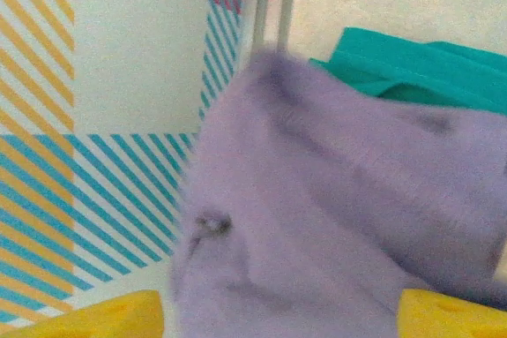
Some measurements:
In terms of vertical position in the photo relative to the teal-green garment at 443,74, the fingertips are further down.
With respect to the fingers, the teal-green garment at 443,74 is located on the right.
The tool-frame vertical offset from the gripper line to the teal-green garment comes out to 52 millimeters up.
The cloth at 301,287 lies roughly 10 millimeters from the fingertips.
